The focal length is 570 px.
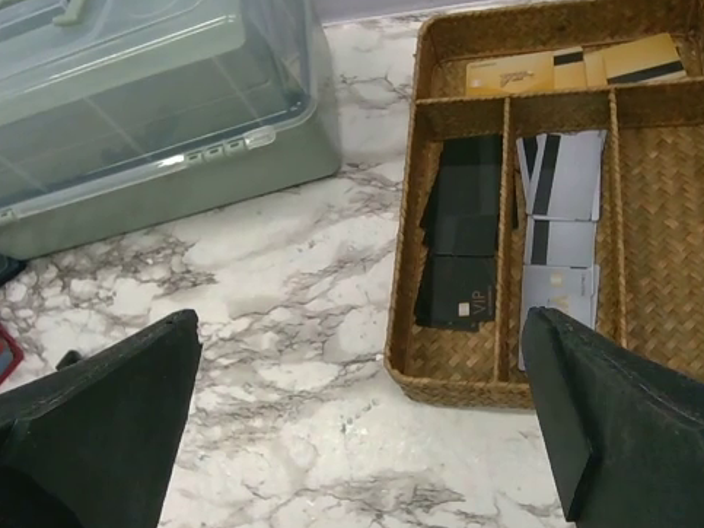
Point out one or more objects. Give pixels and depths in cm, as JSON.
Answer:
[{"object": "visible credit cards", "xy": [560, 178], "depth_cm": 49.1}, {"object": "woven tray", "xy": [674, 229], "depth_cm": 44.4}]

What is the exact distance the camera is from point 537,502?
408 millimetres

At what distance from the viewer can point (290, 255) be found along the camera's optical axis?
562 millimetres

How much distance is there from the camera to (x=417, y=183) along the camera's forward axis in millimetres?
511

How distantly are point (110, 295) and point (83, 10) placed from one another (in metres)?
0.284

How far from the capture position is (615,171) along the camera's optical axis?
1.373 ft

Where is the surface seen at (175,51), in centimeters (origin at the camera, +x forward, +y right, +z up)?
(41.8, -12.8, 15.5)

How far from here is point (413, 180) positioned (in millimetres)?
494

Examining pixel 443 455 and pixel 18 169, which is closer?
pixel 443 455

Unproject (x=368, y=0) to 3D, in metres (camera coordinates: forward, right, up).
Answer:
(0.642, 0.018, 0.300)

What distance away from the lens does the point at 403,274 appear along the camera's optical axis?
18.08 inches

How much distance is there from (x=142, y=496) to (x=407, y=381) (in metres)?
0.307

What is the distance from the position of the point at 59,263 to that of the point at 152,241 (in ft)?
0.401

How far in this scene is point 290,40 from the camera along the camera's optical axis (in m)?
0.474

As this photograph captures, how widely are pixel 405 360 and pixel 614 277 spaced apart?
0.176 m

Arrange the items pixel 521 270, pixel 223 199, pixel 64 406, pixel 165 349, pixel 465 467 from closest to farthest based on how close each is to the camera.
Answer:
pixel 64 406
pixel 165 349
pixel 465 467
pixel 521 270
pixel 223 199

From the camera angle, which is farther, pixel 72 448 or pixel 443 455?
pixel 443 455

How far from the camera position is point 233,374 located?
0.532 meters
